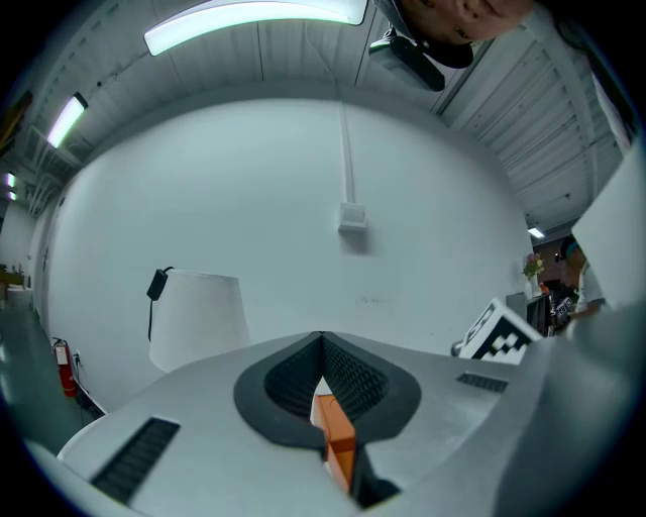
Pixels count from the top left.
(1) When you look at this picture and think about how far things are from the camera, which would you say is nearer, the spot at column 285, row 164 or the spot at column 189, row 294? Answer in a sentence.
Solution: The spot at column 189, row 294 is closer.
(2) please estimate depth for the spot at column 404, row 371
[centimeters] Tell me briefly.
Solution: Close to 4.6 cm.
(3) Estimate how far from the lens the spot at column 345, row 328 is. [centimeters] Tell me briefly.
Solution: Approximately 43.6 cm.
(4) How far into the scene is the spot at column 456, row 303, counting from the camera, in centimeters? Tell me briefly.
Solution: Close to 49.8 cm.
